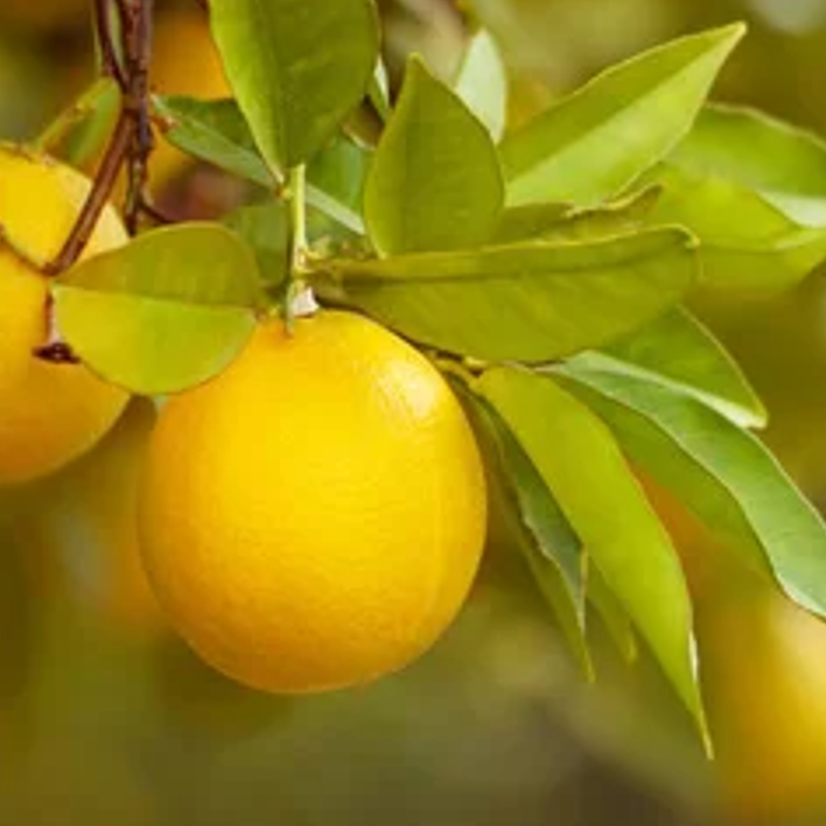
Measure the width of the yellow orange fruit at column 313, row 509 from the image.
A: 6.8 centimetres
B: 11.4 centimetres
A
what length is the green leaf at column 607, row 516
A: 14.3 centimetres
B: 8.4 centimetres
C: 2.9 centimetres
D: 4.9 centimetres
B
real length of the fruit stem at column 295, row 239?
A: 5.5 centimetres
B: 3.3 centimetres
B
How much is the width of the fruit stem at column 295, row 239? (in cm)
0.4 centimetres
